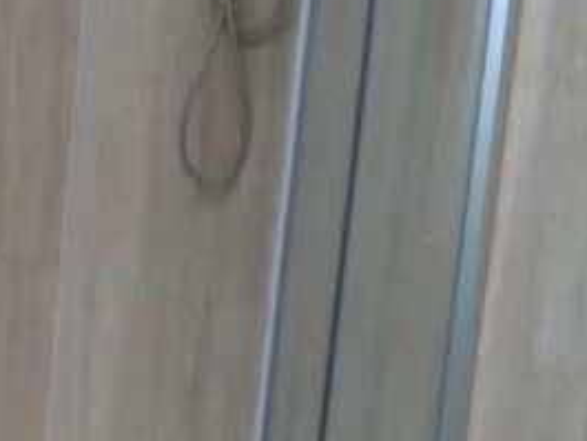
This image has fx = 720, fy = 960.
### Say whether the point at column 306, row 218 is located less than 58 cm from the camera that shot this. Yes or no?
No.

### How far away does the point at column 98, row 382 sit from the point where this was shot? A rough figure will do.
Roughly 145 cm.

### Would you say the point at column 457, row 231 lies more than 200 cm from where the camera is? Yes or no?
No.

